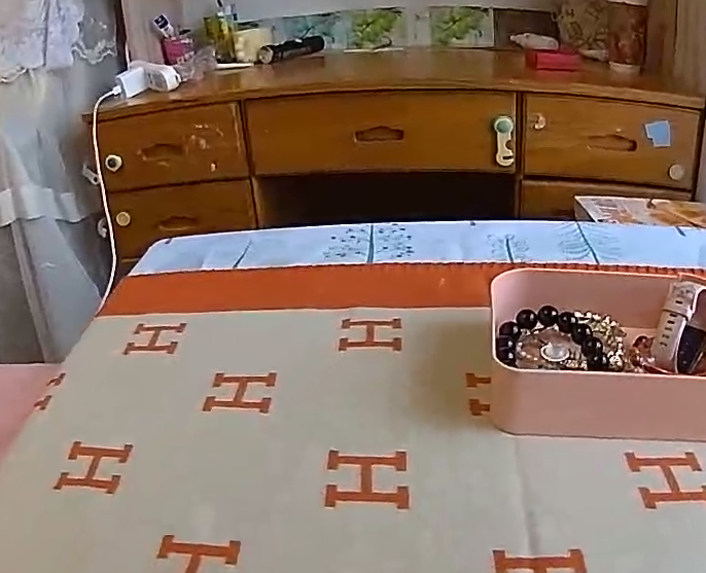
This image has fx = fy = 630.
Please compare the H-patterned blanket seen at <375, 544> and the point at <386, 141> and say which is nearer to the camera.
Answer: the H-patterned blanket seen at <375, 544>
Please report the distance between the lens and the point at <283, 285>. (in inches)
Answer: ~21.6 inches
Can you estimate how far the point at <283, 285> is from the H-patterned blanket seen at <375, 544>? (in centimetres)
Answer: ~29.5 centimetres
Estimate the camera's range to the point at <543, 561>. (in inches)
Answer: ~10.7 inches
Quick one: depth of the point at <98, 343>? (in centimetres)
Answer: ~49.3 centimetres
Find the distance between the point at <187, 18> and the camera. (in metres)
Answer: ~1.550 metres
